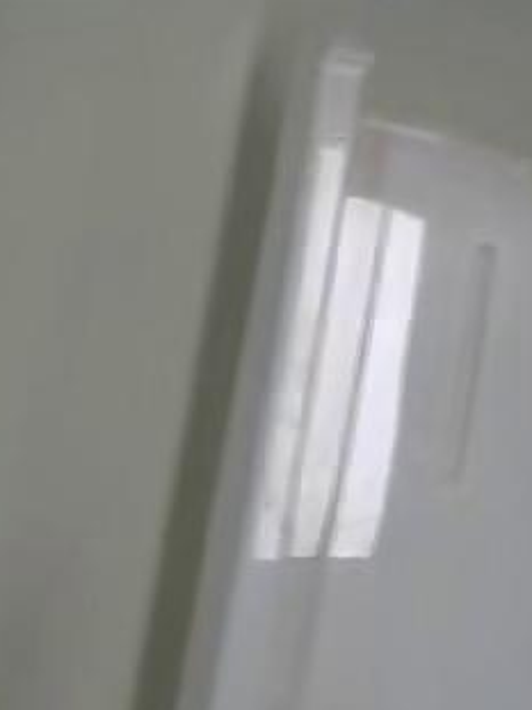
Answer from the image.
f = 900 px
In this image, the depth of pixel x=487, y=622 is roughly 11.0 inches.
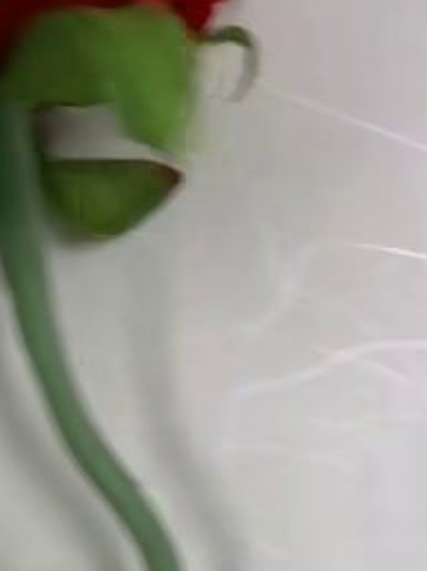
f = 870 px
In this image, the depth of pixel x=308, y=69 is roughly 5.1 inches.
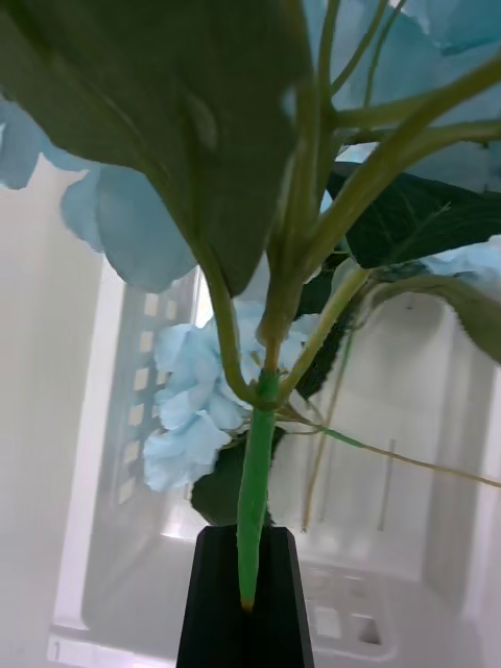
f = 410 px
In this image, the depth of pixel x=218, y=421 is roughly 10.2 inches.
